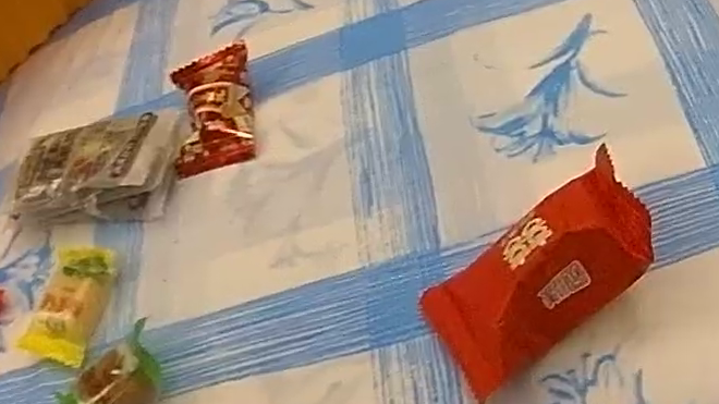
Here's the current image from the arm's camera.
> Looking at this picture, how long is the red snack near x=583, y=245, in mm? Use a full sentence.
The true length of the red snack near x=583, y=245, not its pixel size, is 63 mm.
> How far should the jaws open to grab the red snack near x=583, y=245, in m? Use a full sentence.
For the red snack near x=583, y=245, the width is 0.03 m.
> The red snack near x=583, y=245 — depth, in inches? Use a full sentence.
The depth of the red snack near x=583, y=245 is 8 in.
